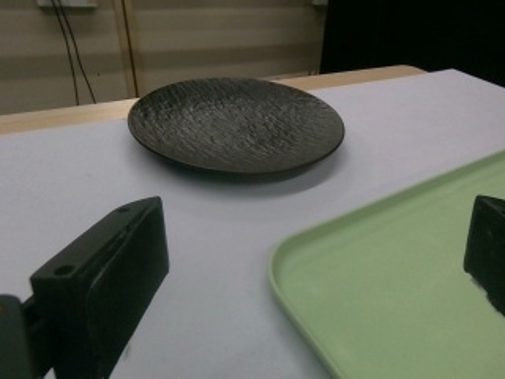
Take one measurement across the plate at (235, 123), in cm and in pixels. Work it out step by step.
True size: about 20.4 cm
Edges: (128, 125), (343, 125)
Size in the image = 343 - 128 = 215 px
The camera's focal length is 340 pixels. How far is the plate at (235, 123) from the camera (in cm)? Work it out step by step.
Depth = focal length * true size / size in the image = 340 * 20.4 / 215 = 32.3 cm
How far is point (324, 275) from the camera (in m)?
0.210
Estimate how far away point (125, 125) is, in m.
0.342
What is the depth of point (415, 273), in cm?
22.0
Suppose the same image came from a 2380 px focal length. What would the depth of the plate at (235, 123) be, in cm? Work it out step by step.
Depth = focal length * true size / size in the image = 2380 * 20.4 / 215 = 225.8 cm
